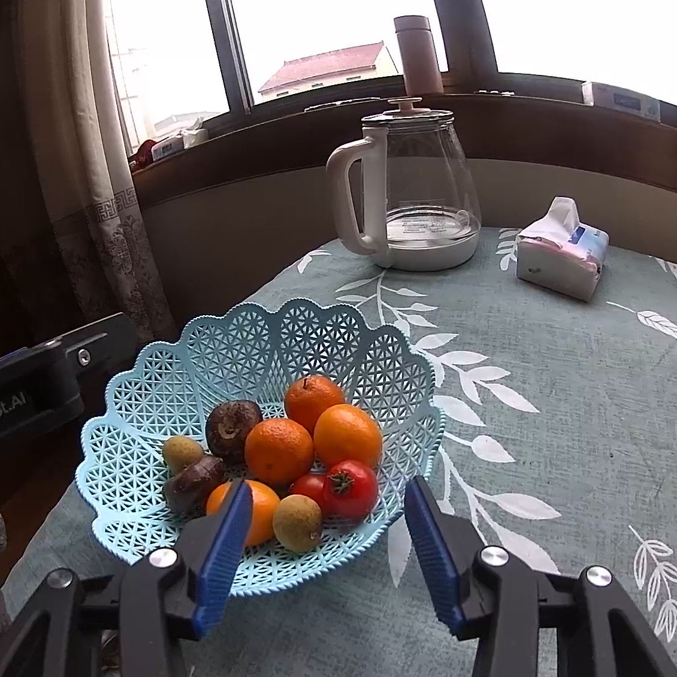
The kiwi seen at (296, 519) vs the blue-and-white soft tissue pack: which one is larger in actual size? blue-and-white soft tissue pack
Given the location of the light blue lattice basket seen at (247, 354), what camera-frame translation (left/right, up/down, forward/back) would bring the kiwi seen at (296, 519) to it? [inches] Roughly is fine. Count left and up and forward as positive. [2, 3, 5]
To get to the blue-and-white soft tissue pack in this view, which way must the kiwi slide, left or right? right
